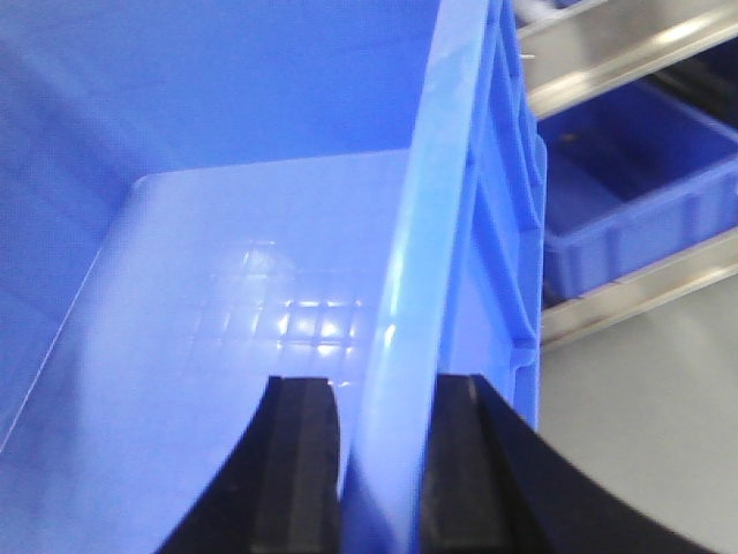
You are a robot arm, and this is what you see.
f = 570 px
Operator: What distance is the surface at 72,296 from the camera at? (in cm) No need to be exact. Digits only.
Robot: 39
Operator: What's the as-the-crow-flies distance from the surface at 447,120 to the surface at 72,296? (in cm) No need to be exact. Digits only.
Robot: 34
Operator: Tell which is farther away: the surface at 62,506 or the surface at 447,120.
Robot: surface at 62,506
